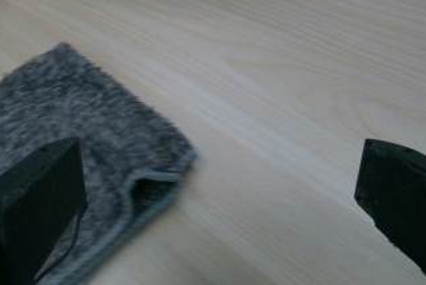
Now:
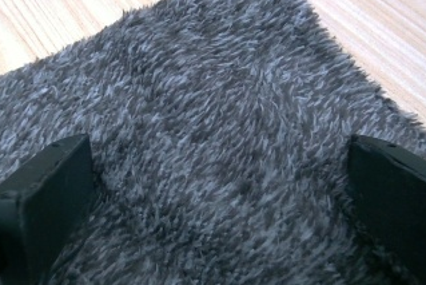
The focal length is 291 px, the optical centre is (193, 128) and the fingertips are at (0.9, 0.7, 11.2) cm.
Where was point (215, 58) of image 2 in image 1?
[35, 102]
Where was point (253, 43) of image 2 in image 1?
[58, 89]
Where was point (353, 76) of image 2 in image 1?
[115, 94]
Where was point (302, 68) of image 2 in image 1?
[88, 96]
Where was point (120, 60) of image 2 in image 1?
out of view
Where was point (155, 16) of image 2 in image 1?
out of view
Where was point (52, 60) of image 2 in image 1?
out of view
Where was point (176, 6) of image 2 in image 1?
[11, 78]
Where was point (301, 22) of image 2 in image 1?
[81, 71]
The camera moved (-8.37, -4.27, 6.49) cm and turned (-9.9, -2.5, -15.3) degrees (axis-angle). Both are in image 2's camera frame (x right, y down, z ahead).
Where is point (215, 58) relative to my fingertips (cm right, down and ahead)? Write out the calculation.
Match in image 1: (35, 102)
Lens distortion: small
Corrected for the turn = (35, 102) rotated by (9.9, 2.5, 15.3) degrees = (64, 11)
Shift in x = 64 - 215 = -151 px
Pixels from centre = 64 - 193 = -129 px
Depth = (focal length × move right - pixels from centre × move ahead) / shift = (291 × (-8.37) - (-129) × 6.49) / (-151) = (-2435.67 - (-837.21)) / (-151) = -1598.46 / (-151) = 10.6 cm
Right of the camera = (x - centre x) × depth / focal length = (215 - 193) × 10.6 / 291 = 0.8 cm
Down from the camera = (y - centre y) × depth / focal length = (58 - 128) × 10.6 / 291 = -2.5 cm
From the fingertips = (right, down, depth) - fingertips = (0.8, -2.5, 10.6) - (0.9, 0.7, 11.2) = (-0.1, -3.2, -0.6) cm
Between the fingers? no
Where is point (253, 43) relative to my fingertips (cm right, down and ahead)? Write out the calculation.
Match in image 1: (58, 89)
Lens distortion: small
Corrected for the turn = (58, 89) rotated by (9.9, 2.5, 15.3) degrees = (89, 4)
Shift in x = 89 - 253 = -164 px
Pixels from centre = 89 - 193 = -104 px
Depth = (focal length × move right - pixels from centre × move ahead) / shift = (291 × (-8.37) - (-104) × 6.49) / (-164) = (-2435.67 - (-674.96)) / (-164) = -1760.71 / (-164) = 10.7 cm
Right of the camera = (x - centre x) × depth / focal length = (253 - 193) × 10.7 / 291 = 2.2 cm
Down from the camera = (y - centre y) × depth / focal length = (43 - 128) × 10.7 / 291 = -3.1 cm
From the fingertips = (right, down, depth) - fingertips = (2.2, -3.1, 10.7) - (0.9, 0.7, 11.2) = (1.3, -3.8, -0.5) cm
Between the fingers? no
